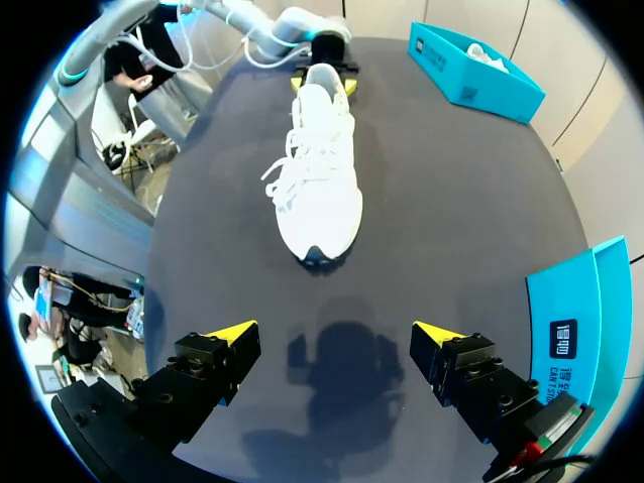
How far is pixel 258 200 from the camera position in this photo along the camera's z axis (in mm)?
305

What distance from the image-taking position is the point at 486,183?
27.4 cm

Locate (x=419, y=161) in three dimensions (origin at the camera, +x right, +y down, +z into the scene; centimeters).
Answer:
(15.4, -13.0, 29.9)

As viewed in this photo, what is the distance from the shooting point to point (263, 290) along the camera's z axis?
0.844 feet

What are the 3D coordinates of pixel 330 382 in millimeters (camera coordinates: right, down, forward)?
(8, 166, 210)

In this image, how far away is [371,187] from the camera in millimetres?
291

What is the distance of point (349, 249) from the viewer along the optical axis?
10.35 inches

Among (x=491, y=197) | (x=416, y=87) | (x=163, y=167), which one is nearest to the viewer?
(x=491, y=197)

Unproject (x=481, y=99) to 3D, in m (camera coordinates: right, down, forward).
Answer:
(0.373, -0.349, 0.311)

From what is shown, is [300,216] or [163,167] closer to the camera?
[300,216]

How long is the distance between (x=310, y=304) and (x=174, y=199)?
1.085 ft

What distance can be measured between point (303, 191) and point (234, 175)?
185 millimetres

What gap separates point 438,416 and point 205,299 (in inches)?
14.01

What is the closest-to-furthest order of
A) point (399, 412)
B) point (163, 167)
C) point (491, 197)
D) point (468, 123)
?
point (399, 412), point (491, 197), point (468, 123), point (163, 167)

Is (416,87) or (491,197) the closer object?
(491,197)

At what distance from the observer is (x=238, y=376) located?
3.24 inches

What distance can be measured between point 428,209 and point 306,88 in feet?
0.751

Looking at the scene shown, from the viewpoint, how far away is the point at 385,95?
37.2 centimetres

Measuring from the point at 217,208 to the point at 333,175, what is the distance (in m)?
0.205

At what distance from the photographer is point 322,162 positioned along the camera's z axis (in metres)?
0.213

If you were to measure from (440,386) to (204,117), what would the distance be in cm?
64.5

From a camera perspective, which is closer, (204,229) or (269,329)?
(269,329)

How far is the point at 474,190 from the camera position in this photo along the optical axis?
0.271 metres
